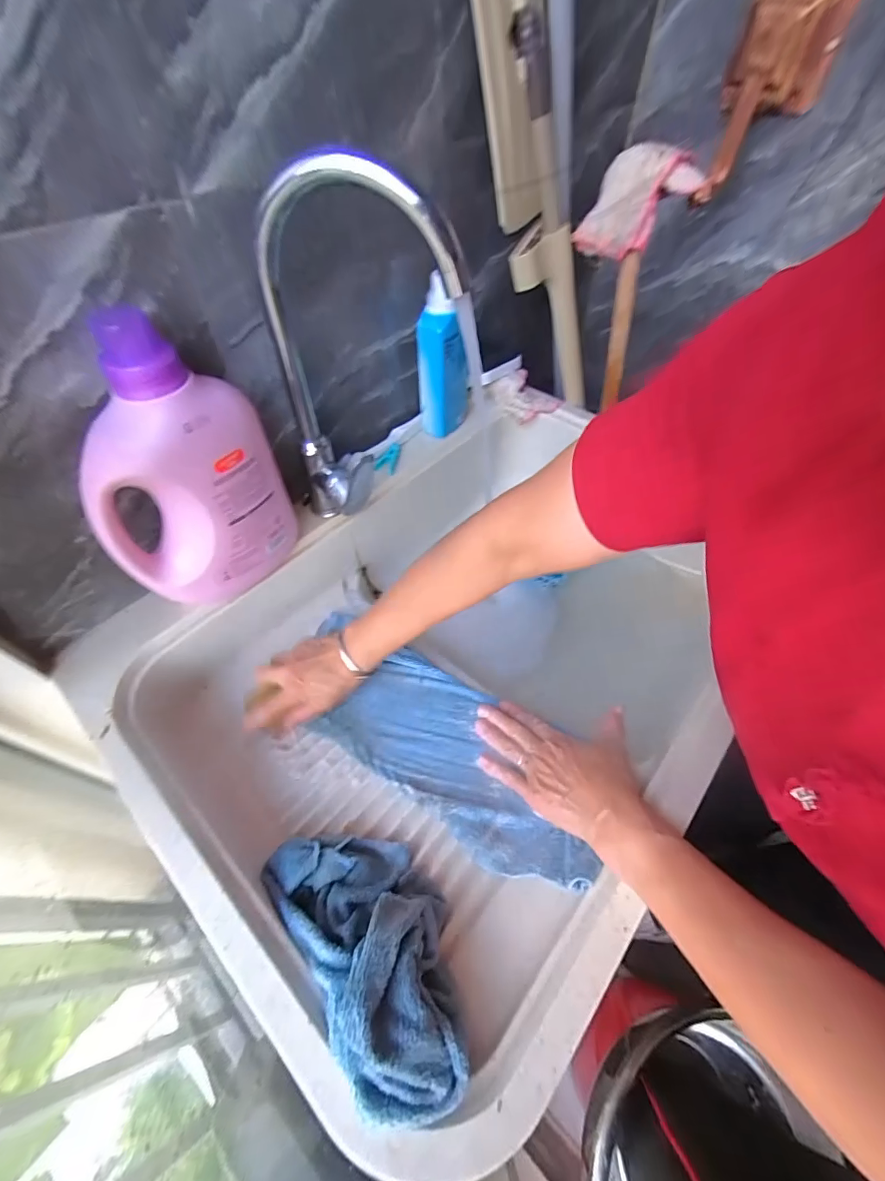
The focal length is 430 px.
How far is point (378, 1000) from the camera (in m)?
0.294
